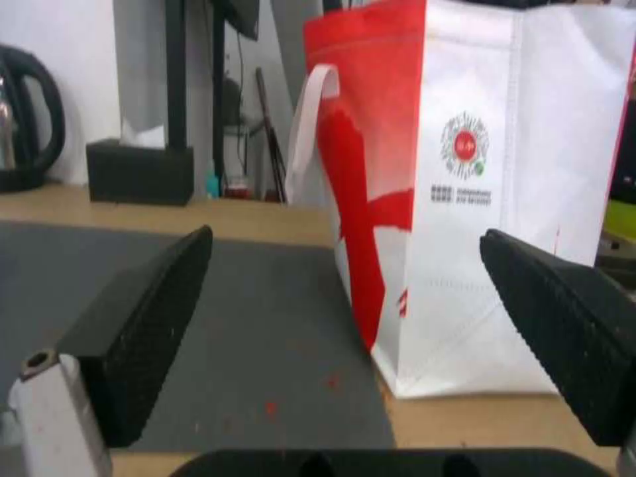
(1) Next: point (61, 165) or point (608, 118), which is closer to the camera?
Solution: Point (608, 118).
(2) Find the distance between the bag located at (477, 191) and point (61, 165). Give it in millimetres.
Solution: 947 mm.
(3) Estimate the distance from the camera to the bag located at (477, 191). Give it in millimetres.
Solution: 293 mm.
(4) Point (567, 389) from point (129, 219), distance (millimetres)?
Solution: 722 mm.
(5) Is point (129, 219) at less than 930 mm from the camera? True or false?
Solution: True.
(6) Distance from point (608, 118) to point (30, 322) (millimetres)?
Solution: 598 mm.
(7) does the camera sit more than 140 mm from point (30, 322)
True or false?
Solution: True.
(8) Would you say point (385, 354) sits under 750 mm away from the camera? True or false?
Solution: True.
